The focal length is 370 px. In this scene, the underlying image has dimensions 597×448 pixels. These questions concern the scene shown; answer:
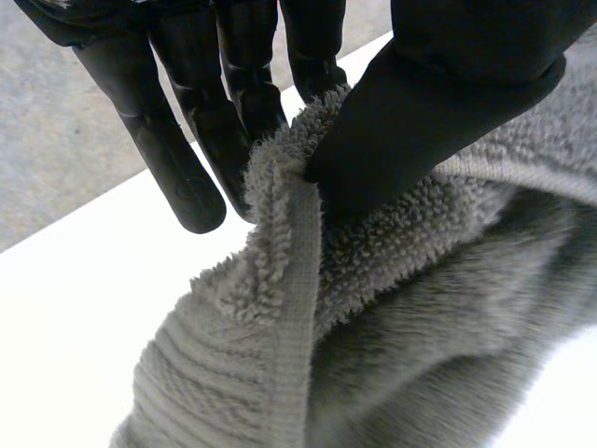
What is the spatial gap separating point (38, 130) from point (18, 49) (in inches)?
4.17

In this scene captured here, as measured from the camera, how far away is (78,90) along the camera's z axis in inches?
21.38

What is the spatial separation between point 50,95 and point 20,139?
77mm

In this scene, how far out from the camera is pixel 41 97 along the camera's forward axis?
0.52m

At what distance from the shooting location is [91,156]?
22.75 inches

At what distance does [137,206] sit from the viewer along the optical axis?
507 millimetres

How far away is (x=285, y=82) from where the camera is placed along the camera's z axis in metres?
0.71

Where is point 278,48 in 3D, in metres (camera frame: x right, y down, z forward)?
(-0.039, -0.335, 0.683)

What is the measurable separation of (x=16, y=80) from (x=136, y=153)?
18.0 cm

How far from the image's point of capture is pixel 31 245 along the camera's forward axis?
0.52 m

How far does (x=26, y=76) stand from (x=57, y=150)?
106mm

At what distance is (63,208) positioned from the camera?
57.7 cm

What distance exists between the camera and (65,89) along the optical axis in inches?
21.05

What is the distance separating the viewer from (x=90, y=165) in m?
0.58

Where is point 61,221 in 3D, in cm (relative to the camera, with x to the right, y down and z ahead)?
(-36.5, -0.8, 55.7)

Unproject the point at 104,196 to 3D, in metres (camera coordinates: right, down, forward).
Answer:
(-0.311, -0.049, 0.579)
